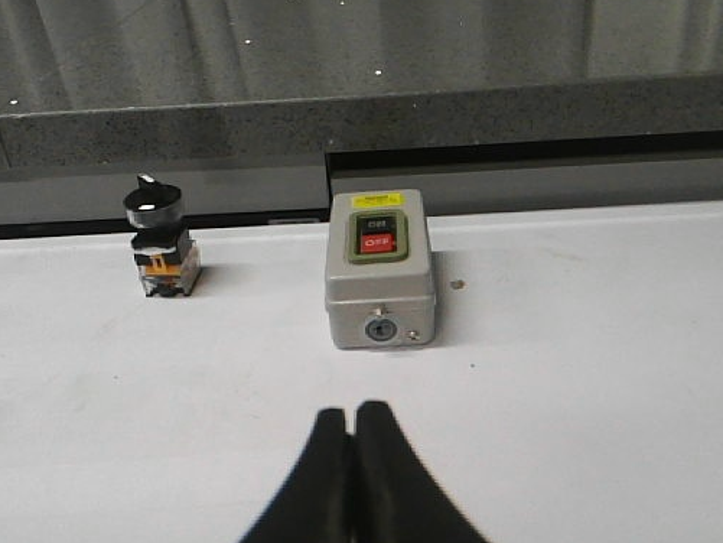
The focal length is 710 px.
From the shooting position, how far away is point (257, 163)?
51.3cm

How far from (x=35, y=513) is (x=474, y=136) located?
1.099 ft

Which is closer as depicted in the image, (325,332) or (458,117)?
(325,332)

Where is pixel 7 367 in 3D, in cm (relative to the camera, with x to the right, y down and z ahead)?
(-20.1, 5.4, 40.3)

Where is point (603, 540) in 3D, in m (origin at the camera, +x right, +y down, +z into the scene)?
(0.095, 0.106, 0.284)

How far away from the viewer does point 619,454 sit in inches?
12.63

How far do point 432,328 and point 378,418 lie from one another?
283 mm

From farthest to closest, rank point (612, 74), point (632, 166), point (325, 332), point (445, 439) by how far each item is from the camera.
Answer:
1. point (632, 166)
2. point (612, 74)
3. point (325, 332)
4. point (445, 439)

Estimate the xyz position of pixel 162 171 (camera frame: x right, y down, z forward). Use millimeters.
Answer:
(-143, -72, 510)

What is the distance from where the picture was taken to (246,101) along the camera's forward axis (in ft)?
1.545

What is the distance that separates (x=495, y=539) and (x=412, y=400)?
86 millimetres

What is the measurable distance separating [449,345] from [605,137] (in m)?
0.210

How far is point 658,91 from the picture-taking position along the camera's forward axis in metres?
0.454

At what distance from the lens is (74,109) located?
1.575 feet

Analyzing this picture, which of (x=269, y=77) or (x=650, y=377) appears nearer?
(x=650, y=377)

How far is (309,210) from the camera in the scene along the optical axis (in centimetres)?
53.1

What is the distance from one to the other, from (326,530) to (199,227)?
487 mm

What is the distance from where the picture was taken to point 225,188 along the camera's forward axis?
1.710ft

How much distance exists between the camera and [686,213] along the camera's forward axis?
1.632 ft

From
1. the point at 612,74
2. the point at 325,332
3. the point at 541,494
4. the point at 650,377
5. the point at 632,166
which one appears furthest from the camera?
the point at 632,166

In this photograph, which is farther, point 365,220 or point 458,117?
point 458,117

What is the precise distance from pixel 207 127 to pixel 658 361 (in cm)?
31.2

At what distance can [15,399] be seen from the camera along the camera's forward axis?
380 mm
